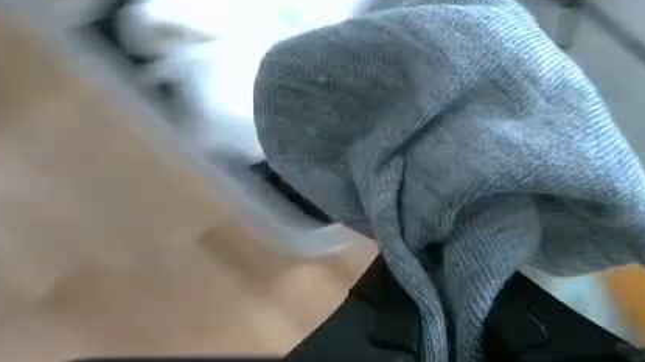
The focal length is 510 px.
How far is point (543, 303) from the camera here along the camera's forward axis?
67mm

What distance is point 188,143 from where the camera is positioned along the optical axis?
23.9 centimetres

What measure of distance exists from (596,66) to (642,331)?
1455 mm

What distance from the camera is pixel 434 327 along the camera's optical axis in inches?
2.69

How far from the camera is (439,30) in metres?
0.086

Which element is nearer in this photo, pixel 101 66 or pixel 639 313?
pixel 101 66

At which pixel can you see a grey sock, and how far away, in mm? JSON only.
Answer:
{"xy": [456, 174], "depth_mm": 82}

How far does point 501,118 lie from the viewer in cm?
8.3

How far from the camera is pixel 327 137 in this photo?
0.101 m

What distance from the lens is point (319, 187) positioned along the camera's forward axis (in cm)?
10.3

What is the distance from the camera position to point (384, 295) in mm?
73

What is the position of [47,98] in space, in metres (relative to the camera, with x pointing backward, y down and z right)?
(-0.397, -0.061, -0.201)

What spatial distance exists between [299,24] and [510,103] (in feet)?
0.675

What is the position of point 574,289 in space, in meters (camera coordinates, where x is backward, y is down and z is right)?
(-0.323, 0.074, 0.170)

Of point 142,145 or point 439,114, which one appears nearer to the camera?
point 439,114

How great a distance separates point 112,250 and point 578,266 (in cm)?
33.3

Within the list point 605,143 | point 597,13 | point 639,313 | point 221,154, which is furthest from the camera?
point 597,13

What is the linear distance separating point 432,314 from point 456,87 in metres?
0.039
